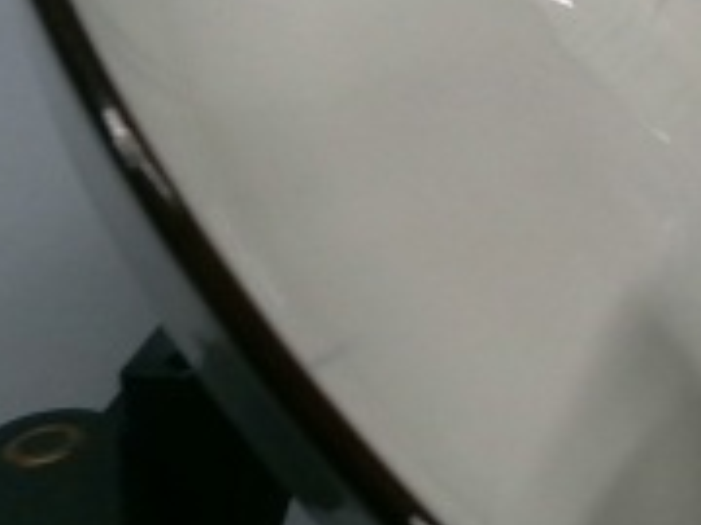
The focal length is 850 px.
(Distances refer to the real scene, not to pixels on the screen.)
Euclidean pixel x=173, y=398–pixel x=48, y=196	0.09 m
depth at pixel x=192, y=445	0.08 m
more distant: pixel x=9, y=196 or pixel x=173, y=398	pixel x=9, y=196
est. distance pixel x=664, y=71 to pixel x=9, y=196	0.14 m
